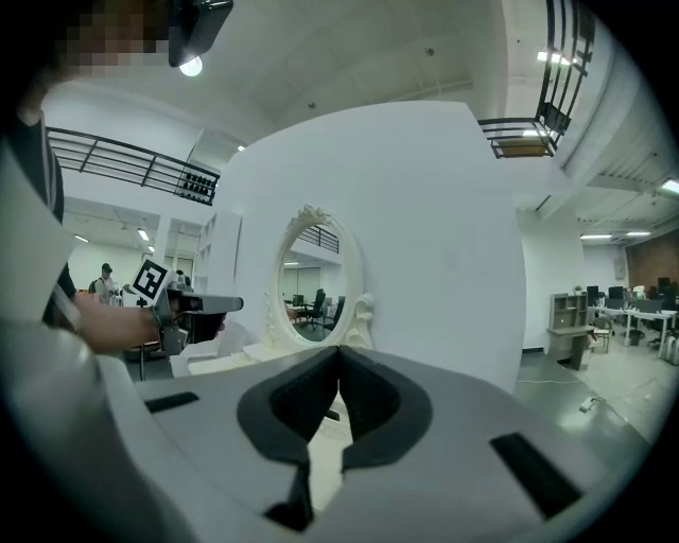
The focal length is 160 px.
Prompt: need distance the point at <268, 248> to the point at <431, 210>
Report lengths in mm. Reply in plain English.
Response: Around 978mm, point to point.

Prompt: Do you think the point at <326, 259> or the point at <302, 164> is closer to the camera? Reply in plain English.
Response: The point at <326, 259> is the nearer one.

Prompt: Where along the depth axis is the point at <431, 210>, counting from the camera? Report lengths in mm. Reply in plain English.
Response: Around 502mm.

Prompt: Report the depth difference of the point at <241, 205> with respect to the point at <268, 248>. Report lengths in mm. Reply in plain English.
Response: It's 461mm deeper.

Prompt: What's the camera depth reading for the point at <232, 216>? Report lengths in mm. Reply in plain English.
Response: The depth is 1386mm.

Prompt: Estimate the camera's range to the point at <449, 171>. Report lengths in mm. Reply in plain English.
Response: That's 469mm.

